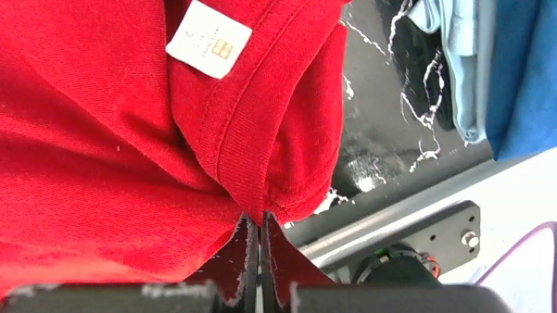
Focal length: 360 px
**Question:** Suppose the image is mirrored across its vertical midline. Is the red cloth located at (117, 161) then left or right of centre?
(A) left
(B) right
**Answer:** B

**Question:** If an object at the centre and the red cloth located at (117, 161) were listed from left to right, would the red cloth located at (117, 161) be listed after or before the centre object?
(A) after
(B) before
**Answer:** B

